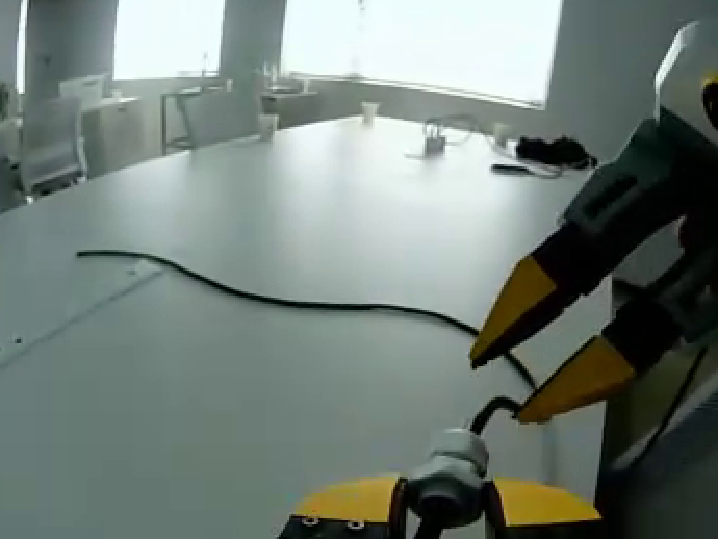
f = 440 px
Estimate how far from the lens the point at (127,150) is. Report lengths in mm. about 3342 millimeters
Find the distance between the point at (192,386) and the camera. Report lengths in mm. about 388 millimeters
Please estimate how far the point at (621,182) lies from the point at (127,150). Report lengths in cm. about 395.7 centimeters
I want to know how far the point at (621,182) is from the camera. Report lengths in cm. about 15.6 centimeters
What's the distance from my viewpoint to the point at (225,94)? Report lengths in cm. about 156.0 centimeters
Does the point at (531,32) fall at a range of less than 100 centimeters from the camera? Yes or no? no
